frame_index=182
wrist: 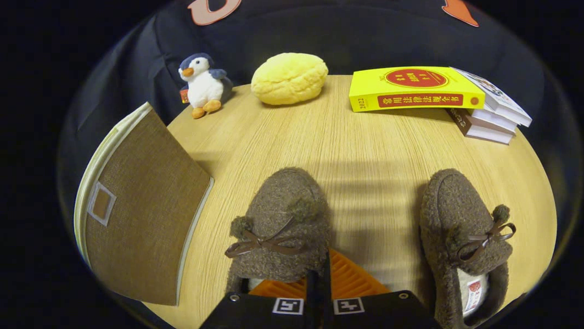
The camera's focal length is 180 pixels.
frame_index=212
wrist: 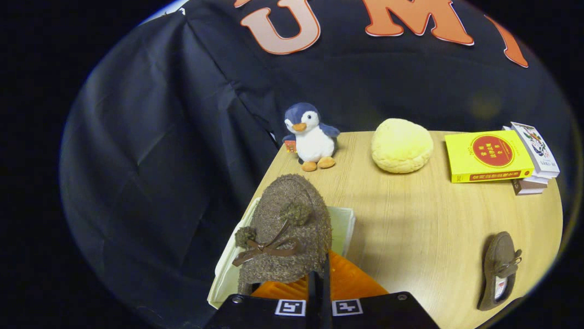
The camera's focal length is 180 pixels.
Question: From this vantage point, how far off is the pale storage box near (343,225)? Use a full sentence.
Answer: Looking through the camera, the pale storage box near (343,225) is about 0.223 meters away.

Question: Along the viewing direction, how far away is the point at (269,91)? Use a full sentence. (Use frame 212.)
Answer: The point at (269,91) sits 0.795 meters from the camera.

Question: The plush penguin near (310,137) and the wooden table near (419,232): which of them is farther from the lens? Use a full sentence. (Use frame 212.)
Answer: Of the plush penguin near (310,137) and the wooden table near (419,232), the one with the larger depth is the plush penguin.

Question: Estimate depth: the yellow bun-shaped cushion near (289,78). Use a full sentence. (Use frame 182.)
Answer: The estimated depth of the yellow bun-shaped cushion near (289,78) from the camera is 0.315 meters.

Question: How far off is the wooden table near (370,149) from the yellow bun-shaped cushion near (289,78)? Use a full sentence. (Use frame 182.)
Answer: The vector from the yellow bun-shaped cushion near (289,78) to the wooden table near (370,149) has a length of 0.218 meters.

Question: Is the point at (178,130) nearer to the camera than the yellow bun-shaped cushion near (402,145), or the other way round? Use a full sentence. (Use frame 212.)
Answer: Comparing how far the yellow bun-shaped cushion near (402,145) and the point at (178,130) are from the camera, the nearer is the yellow bun-shaped cushion near (402,145).

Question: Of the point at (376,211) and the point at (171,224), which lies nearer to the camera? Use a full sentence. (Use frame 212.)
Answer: In the depth comparison of the point at (376,211) and the point at (171,224), the closer one is the point at (376,211).

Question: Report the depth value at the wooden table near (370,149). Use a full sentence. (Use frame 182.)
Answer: The depth of the wooden table near (370,149) is 0.248 meters.

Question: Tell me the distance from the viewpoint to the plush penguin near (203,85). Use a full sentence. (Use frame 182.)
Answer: Looking through the camera, the plush penguin near (203,85) is about 0.411 meters away.

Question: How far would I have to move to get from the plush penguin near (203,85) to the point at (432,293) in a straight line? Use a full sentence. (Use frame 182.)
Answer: The plush penguin near (203,85) and the point at (432,293) are 0.647 meters apart.

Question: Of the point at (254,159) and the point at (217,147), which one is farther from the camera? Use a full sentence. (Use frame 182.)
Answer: Of the two, the point at (217,147) and the point at (254,159), the farther is the point at (217,147).

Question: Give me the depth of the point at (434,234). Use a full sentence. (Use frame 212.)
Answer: The point at (434,234) lies at roughly 0.267 meters from the camera.

